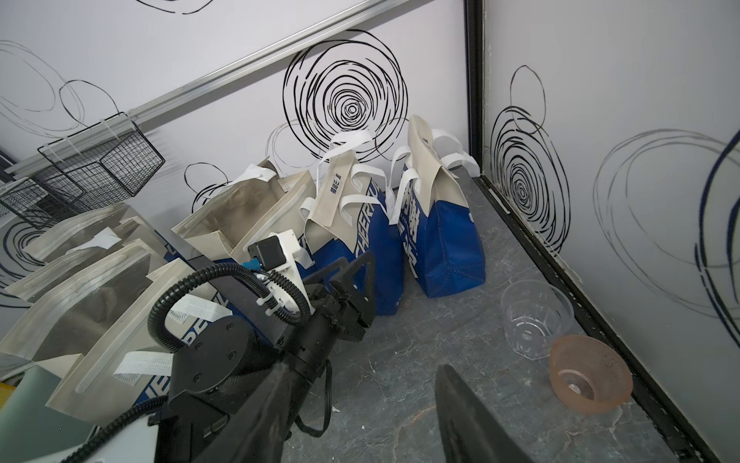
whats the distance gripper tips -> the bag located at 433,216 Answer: 0.326 m
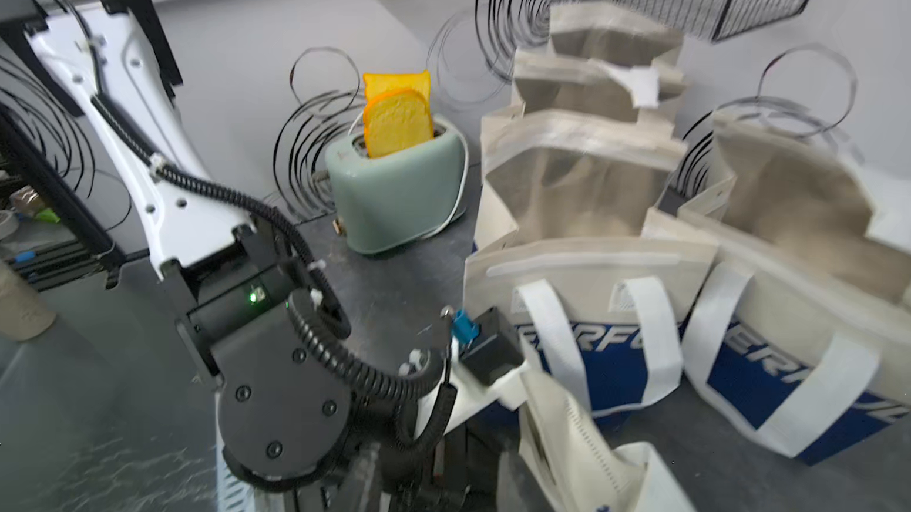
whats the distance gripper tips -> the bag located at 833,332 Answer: 0.351 m
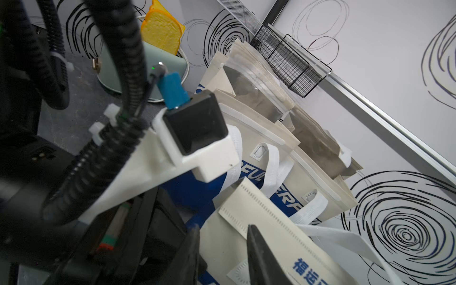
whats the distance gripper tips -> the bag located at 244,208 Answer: 0.038 m
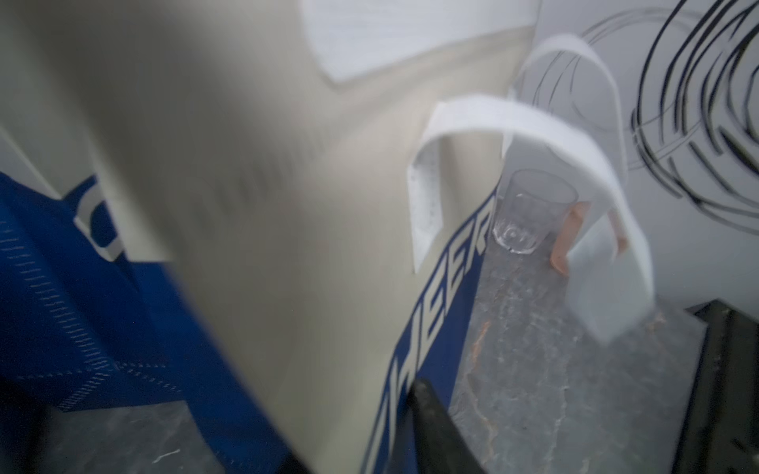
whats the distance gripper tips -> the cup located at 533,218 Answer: 0.347 m
